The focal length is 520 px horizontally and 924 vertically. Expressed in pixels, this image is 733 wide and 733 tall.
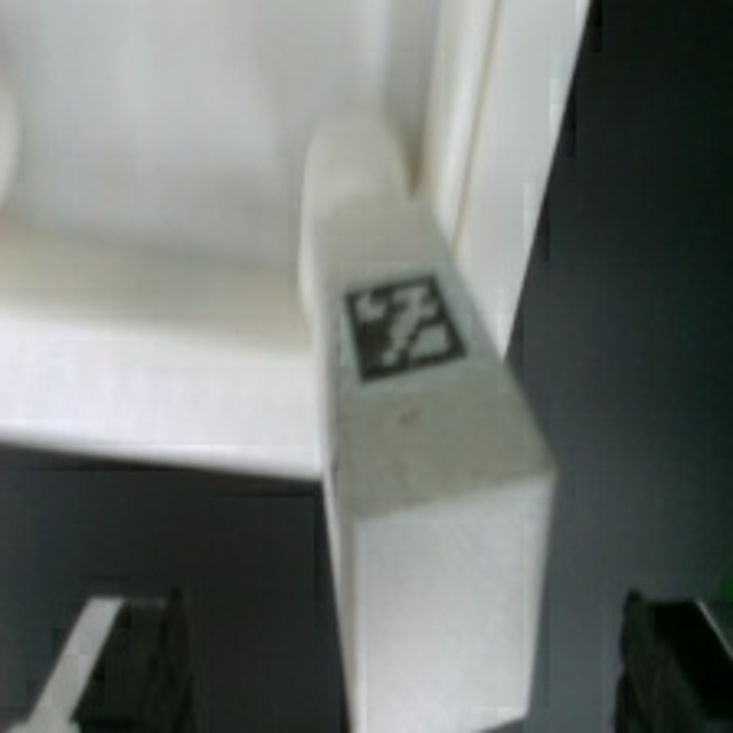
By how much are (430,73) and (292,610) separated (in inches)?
6.55

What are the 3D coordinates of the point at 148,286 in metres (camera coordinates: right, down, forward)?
(-0.069, -0.013, 0.160)

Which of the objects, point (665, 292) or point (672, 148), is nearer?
point (672, 148)

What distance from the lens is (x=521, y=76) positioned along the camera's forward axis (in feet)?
0.424

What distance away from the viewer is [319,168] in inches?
5.81

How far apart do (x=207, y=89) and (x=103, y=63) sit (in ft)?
0.096

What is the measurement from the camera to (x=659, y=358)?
0.210 metres

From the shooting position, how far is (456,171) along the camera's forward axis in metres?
0.139

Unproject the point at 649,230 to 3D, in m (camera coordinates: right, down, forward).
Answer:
(0.100, -0.026, 0.187)

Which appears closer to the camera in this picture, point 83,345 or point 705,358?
point 83,345

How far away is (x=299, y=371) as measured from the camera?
0.532 ft

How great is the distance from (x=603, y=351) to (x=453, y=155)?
10.3 centimetres

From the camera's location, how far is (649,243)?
0.189 m

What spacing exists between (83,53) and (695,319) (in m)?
0.221

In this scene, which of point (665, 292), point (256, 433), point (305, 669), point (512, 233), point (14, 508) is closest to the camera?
point (512, 233)

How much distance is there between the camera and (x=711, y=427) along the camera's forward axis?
228 mm

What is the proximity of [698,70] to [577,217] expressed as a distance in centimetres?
4.3

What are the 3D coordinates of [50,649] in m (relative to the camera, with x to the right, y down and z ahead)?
(-0.159, 0.081, 0.257)

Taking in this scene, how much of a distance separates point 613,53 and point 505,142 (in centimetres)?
5.1

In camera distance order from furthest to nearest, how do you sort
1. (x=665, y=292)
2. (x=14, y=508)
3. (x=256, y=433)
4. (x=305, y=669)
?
(x=305, y=669), (x=14, y=508), (x=665, y=292), (x=256, y=433)

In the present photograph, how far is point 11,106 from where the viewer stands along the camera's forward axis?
0.150 meters

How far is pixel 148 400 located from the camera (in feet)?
0.533

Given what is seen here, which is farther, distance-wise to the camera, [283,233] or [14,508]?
[14,508]
